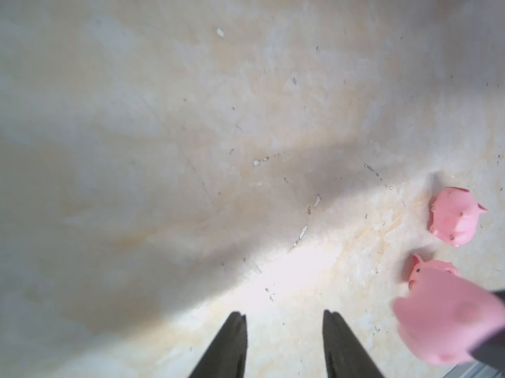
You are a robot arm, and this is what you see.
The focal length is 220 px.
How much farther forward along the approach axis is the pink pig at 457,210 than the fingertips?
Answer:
Something like 8.5 cm.
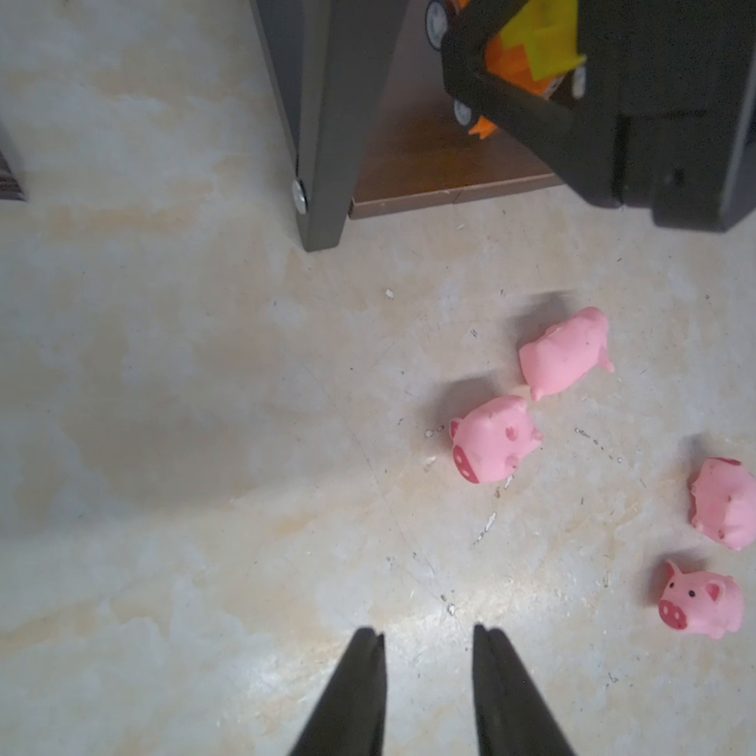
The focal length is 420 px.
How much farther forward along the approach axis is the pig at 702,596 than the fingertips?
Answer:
Something like 8.5 cm.
